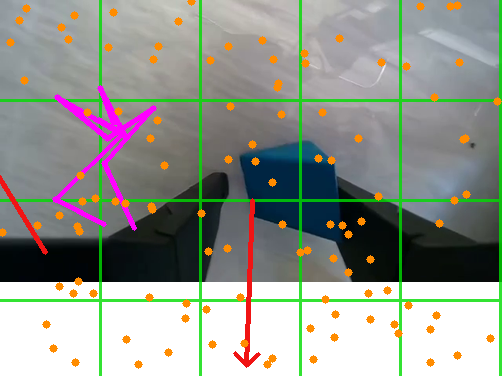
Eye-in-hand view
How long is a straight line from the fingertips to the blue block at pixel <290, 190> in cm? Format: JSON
{"value_cm": 2.3}
